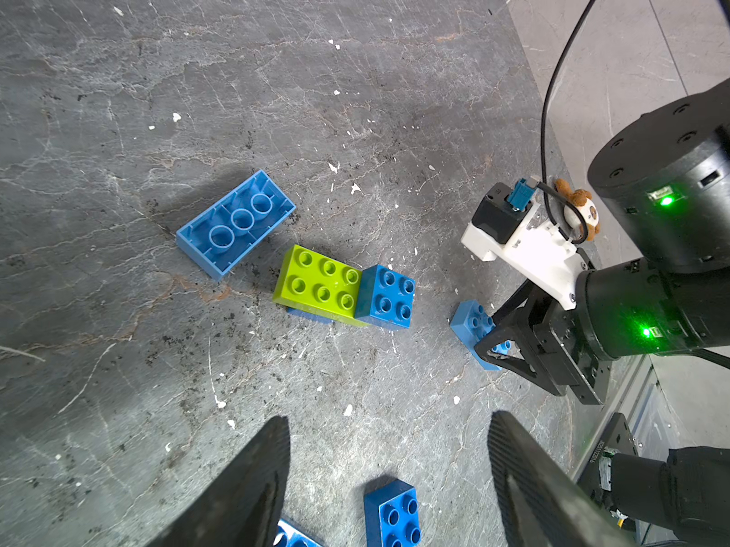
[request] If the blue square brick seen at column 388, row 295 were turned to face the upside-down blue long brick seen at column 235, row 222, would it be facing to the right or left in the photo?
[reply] Left
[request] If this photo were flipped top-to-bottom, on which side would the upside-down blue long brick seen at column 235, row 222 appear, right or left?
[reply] Left
